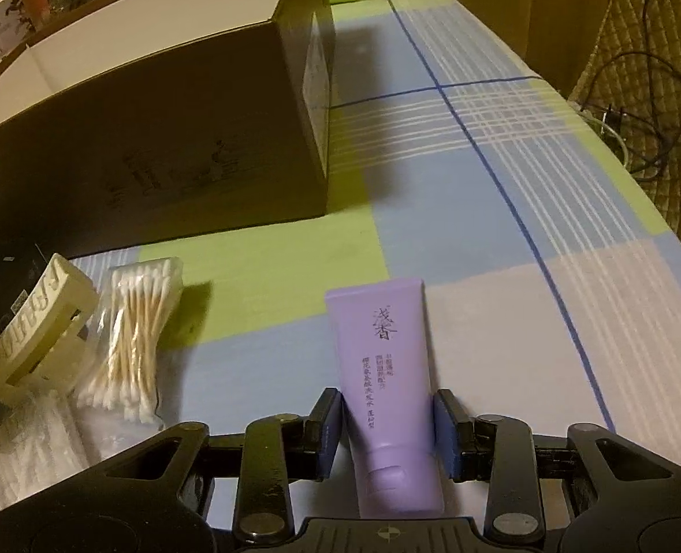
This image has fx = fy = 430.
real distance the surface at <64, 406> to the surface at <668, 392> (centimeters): 29.1
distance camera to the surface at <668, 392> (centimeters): 14.5
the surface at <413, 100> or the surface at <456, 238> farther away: surface at <413, 100>
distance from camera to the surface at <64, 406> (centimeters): 18.4
